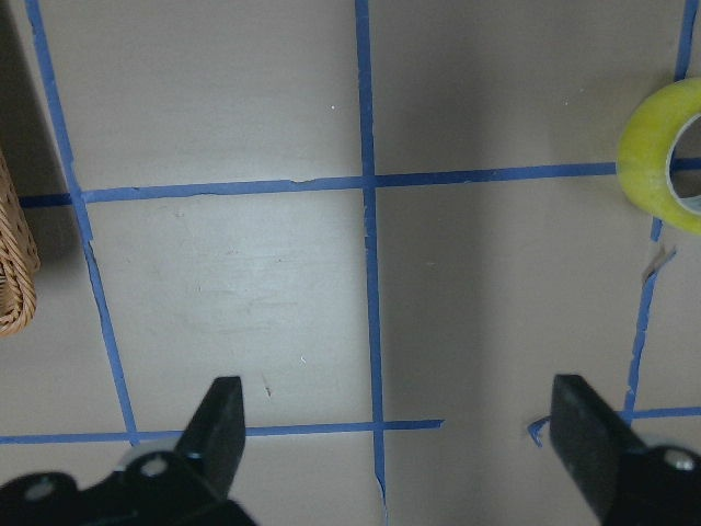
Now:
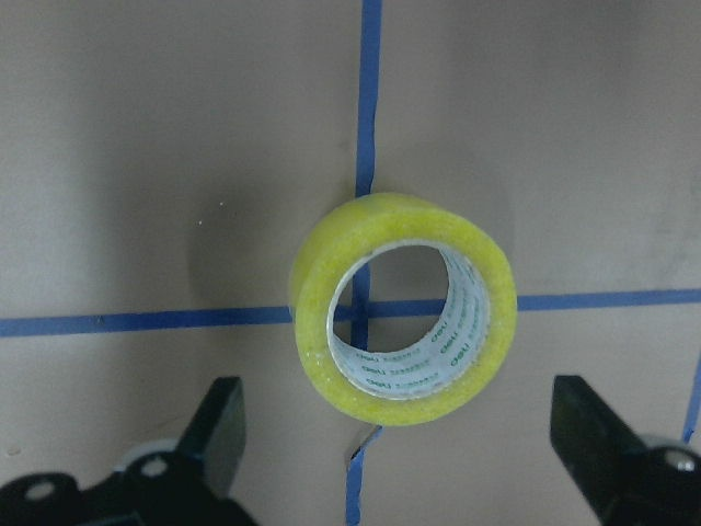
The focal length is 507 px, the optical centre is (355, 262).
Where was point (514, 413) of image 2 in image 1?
out of view
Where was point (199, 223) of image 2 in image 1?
[566, 109]
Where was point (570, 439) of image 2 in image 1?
on the gripper
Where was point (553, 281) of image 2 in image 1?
out of view
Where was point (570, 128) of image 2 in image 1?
out of view
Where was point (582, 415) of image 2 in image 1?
on the gripper
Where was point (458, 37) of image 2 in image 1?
out of view
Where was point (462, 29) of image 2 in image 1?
out of view
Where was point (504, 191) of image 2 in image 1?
out of view
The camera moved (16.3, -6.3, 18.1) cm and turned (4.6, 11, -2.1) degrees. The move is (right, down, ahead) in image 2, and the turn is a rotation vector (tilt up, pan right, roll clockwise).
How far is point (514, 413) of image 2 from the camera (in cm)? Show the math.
Match in image 1: out of view, so can't triangulate
Depth ≈ 29.6 cm
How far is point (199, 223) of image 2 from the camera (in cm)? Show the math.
Match in image 1: (566, 109)
Lens distortion: small
Without the rotation = (566, 109) rotated by (-4.6, -11, 2.1) degrees = (460, 165)
Parallax in x = 460 - 199 = 261 px
Pixels from centre = 460 - 355 = 105 px
Depth = (focal length · move right - pixels from centre · move ahead) / parallax = (507 · 16.3 - 105 · 18.1) / 261 = (8264.1 - 1900.5) / 261 = 6363.6 / 261 = 24.4 cm
